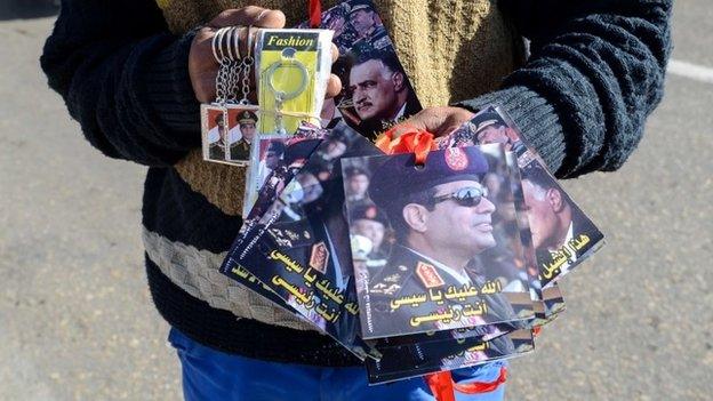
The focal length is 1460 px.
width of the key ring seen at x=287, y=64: 0.035 m.
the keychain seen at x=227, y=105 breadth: 0.045 m.
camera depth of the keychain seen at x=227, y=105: 1.223 m.
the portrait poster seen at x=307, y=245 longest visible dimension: 0.140 m.
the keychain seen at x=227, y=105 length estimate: 0.115 m.
